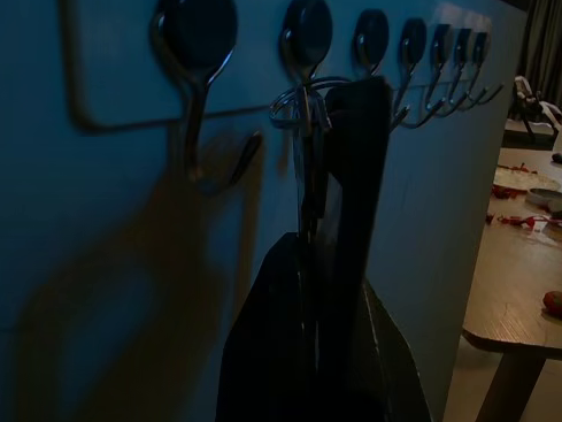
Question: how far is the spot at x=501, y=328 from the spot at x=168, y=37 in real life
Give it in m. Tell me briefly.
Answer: About 0.560 m.

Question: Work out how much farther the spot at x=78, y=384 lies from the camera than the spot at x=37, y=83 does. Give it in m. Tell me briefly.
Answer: Something like 0.025 m.

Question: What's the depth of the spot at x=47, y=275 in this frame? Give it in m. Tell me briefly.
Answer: 0.087 m from the camera.

